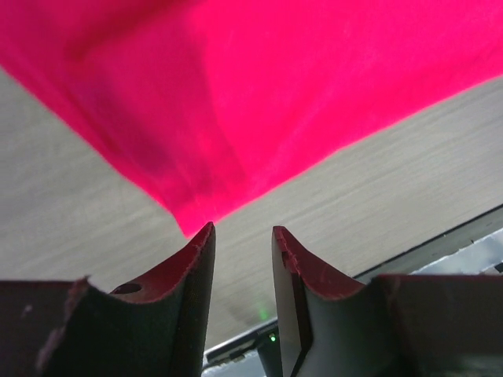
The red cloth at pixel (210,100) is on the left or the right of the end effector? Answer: left
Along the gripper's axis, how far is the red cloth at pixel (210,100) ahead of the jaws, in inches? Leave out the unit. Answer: 1.3
